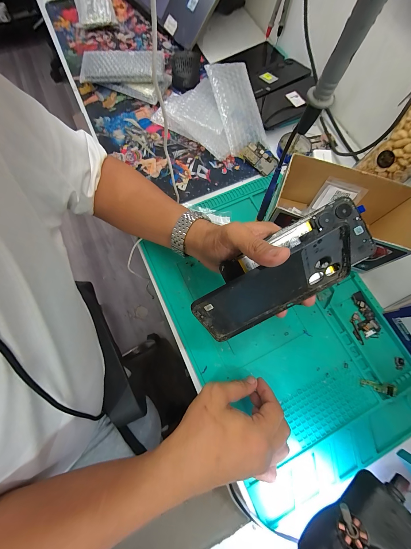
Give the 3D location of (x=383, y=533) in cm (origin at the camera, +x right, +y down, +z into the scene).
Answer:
(15.0, 21.8, 18.6)

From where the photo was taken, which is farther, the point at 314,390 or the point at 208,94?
the point at 208,94

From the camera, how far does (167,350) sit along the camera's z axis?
3.491 feet

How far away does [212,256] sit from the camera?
0.259 metres

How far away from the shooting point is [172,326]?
1.114 ft

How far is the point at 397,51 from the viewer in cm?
35.9

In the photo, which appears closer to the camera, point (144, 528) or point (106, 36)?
point (144, 528)

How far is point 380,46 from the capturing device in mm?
367

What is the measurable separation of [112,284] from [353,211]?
44.72 inches

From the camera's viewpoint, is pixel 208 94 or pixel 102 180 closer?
pixel 102 180

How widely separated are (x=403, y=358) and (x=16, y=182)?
521mm

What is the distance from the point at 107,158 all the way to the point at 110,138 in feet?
0.512

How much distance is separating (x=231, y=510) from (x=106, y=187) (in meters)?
0.479

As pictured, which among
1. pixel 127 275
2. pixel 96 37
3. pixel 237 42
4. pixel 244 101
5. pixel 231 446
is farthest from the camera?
pixel 127 275

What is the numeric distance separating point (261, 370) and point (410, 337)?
215mm

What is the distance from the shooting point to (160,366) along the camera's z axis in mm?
1043

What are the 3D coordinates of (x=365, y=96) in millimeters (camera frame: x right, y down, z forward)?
(310, -345, 428)

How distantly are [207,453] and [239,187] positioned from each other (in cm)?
39.5

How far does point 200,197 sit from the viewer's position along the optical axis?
1.329 ft

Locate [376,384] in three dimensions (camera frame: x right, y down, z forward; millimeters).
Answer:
(243, 156, 313)

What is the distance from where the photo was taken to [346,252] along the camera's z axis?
0.749 feet

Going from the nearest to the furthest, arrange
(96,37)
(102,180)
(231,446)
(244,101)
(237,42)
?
(231,446) → (102,180) → (244,101) → (96,37) → (237,42)

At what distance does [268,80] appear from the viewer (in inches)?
19.19
